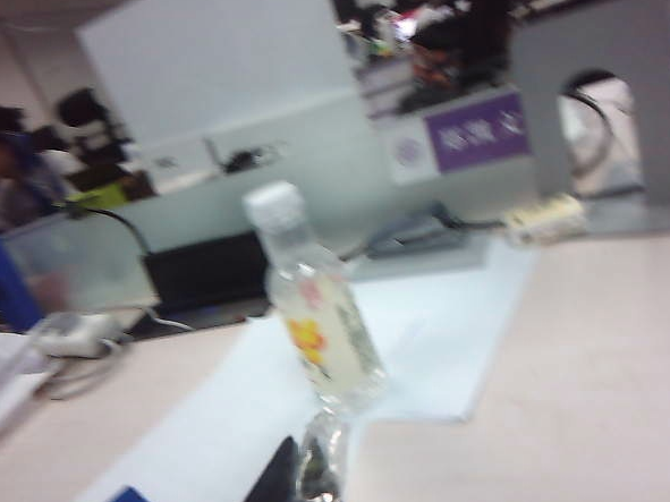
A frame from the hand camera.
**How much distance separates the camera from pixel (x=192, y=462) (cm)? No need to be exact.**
46cm

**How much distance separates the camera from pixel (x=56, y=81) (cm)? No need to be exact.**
476cm

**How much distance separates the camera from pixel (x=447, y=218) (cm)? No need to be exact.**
65cm

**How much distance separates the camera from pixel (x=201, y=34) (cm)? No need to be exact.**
85cm

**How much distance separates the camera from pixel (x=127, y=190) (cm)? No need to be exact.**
116cm

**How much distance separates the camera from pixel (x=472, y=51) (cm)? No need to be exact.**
294cm

